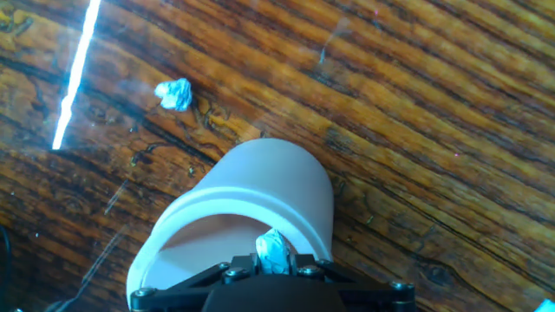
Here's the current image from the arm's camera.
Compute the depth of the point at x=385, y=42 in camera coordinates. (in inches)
13.1

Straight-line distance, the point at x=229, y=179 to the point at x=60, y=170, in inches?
10.5

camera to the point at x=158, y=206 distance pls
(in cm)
42.9

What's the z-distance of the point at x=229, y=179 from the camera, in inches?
10.6

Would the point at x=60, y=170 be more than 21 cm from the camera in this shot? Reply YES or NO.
YES

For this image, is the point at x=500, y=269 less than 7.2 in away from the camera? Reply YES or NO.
NO

